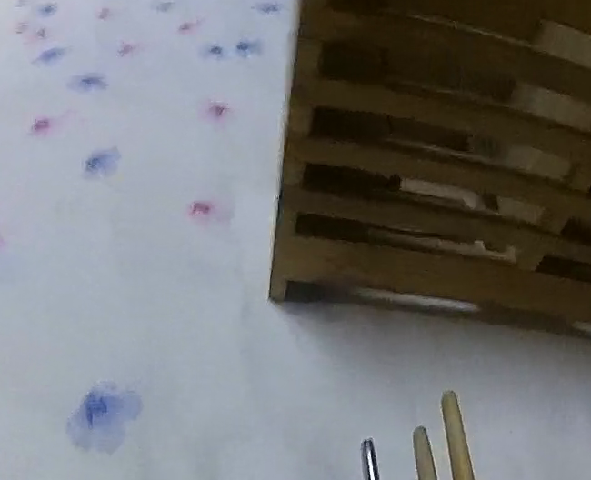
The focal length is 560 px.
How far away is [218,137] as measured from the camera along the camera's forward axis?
205 millimetres

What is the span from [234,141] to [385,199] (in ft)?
0.293

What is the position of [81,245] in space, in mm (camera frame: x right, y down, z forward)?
(-64, 0, 162)

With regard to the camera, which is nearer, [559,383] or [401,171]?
[401,171]

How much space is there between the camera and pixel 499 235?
13.5 cm

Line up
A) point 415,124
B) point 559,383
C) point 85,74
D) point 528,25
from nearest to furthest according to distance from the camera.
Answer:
point 528,25 < point 415,124 < point 559,383 < point 85,74

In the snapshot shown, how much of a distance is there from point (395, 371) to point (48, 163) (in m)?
0.137

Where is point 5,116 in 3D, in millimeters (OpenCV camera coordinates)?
(-116, -55, 204)

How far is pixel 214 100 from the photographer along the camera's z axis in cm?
22.2

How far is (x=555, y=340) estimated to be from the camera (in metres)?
0.162

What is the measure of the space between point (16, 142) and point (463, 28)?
0.166 m

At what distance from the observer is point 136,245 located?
16.4 centimetres

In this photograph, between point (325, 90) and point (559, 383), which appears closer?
point (325, 90)

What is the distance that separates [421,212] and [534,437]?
0.069 metres

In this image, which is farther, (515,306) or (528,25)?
(515,306)

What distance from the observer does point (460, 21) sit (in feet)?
0.314

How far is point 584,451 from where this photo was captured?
0.136 metres

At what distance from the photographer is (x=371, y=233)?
141 millimetres

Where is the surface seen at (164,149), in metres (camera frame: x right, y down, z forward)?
(-0.046, -0.033, 0.197)

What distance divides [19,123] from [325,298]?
14.0 centimetres

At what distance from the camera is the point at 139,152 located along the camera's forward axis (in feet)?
0.637

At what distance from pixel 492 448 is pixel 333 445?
0.043 metres

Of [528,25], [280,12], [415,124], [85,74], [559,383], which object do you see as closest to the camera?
[528,25]
